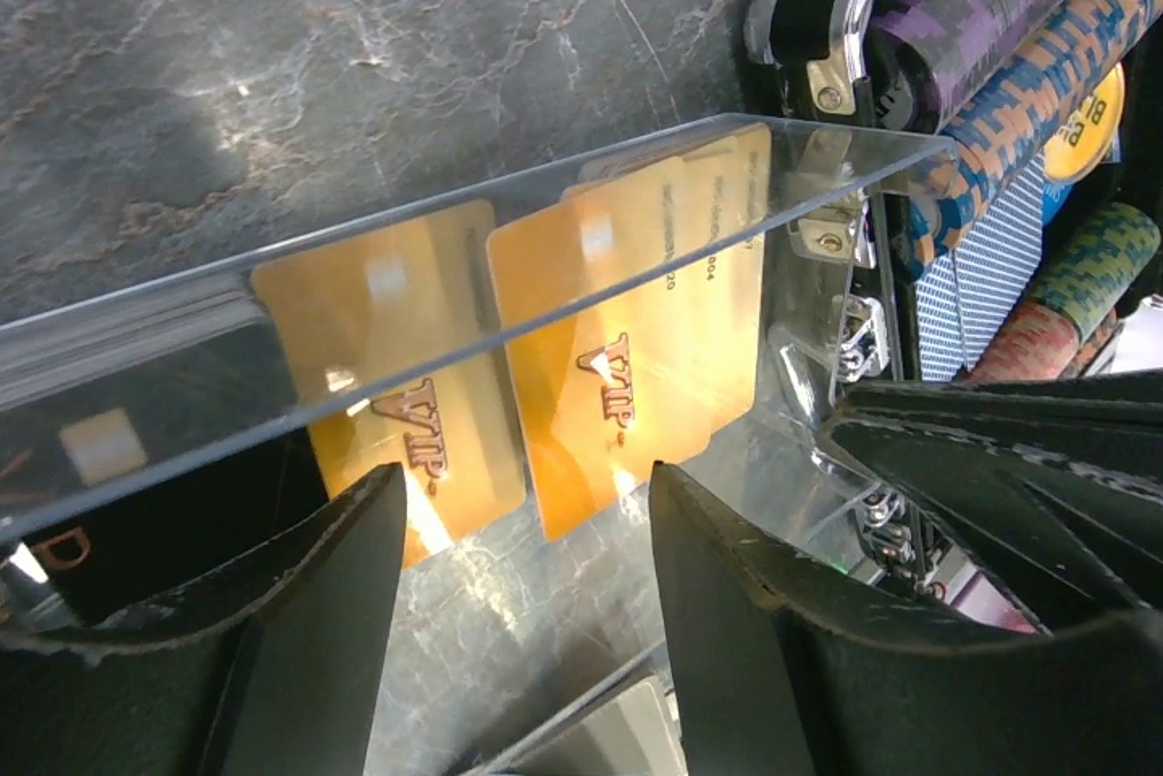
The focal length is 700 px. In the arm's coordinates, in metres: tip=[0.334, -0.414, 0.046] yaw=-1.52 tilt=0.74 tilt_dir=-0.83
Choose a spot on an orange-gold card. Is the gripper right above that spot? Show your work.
Orange-gold card: pixel (611, 411)
Spot straight below the gripper: (456, 424)
Offset right in the picture: about 0.035 m
Offset up in the picture: about -0.001 m
Picture right, in the arm's axes = (cos(yaw), sin(yaw)) = (cos(-1.52), sin(-1.52)) = (0.051, -0.999)
Picture up, in the arm's axes = (-sin(yaw), cos(yaw)) = (0.999, 0.051)
Move = offset right * picture right + offset up * picture up = 0.035 * (0.051, -0.999) + (-0.001) * (0.999, 0.051) = (0.001, -0.035) m
Target = tip + move = (0.334, -0.414) + (0.001, -0.035) = (0.335, -0.449) m
Length of the move = sqrt(0.001^2 + (-0.035)^2) = 0.035 m
Lined up (within 0.02 m)? 0.035 >= 0.02, so no
